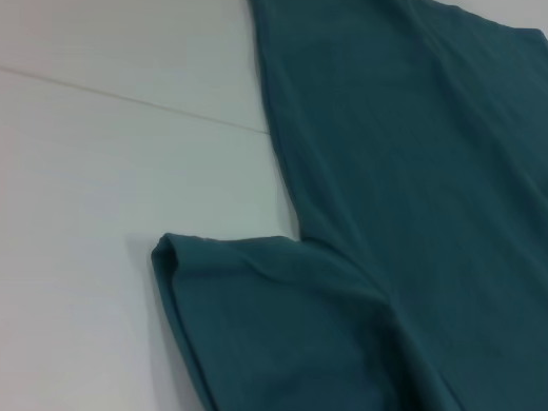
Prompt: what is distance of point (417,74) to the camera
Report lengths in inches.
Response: Around 20.3 inches.

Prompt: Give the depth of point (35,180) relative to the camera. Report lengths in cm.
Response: Somewhere near 26.7 centimetres.

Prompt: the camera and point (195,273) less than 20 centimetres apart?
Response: no

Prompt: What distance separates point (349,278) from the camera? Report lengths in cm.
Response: Point (349,278) sits about 29.9 centimetres away.

